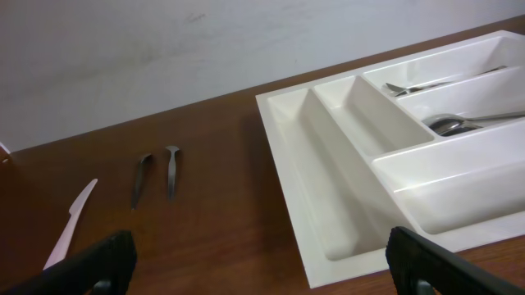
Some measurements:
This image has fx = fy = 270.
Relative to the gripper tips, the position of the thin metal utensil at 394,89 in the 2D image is higher.
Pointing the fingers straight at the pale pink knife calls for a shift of 25.6 cm to the left and 19.2 cm down.
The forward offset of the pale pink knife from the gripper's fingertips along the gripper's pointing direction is 16.8 cm.
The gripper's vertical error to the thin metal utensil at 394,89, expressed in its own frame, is 3.6 cm down.
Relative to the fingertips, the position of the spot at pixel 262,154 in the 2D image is higher.
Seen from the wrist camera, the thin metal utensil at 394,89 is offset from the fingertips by 22.3 cm to the right.
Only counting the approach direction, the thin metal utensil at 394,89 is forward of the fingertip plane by 37.8 cm.
